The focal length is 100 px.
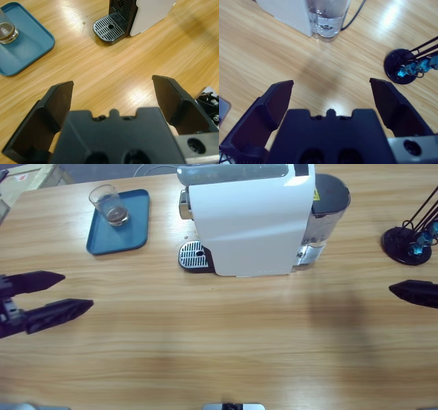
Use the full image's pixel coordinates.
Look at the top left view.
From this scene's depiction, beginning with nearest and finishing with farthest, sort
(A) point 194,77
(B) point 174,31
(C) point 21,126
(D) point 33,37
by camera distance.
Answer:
(C) point 21,126, (D) point 33,37, (A) point 194,77, (B) point 174,31

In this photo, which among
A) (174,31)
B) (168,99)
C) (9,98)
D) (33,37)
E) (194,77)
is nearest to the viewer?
(168,99)

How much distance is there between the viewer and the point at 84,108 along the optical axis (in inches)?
10.41

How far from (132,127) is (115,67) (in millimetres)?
267

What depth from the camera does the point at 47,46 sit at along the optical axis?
29.4cm

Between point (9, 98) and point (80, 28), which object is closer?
point (9, 98)

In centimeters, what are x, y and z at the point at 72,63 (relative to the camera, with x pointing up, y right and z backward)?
(7.1, -11.2, -29.1)

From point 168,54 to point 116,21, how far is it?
0.642 feet

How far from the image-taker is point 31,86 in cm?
26.3

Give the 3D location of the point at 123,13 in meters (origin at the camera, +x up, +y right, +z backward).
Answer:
(0.201, 0.031, -0.270)

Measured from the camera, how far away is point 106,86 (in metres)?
0.285

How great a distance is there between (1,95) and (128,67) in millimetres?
345

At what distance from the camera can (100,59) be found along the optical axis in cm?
30.4

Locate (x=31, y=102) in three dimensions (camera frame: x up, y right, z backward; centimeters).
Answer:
(-3.4, -20.3, -25.3)

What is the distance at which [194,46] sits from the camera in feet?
1.166

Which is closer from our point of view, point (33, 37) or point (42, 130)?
point (42, 130)

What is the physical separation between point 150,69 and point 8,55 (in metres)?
0.410

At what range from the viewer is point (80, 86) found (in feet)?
0.909

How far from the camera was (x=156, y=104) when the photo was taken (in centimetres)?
28.8

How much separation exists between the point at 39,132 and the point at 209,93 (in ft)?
1.249

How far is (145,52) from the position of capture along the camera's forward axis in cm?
32.7

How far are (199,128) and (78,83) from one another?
0.865 ft

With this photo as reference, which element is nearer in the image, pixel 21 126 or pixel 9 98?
pixel 21 126
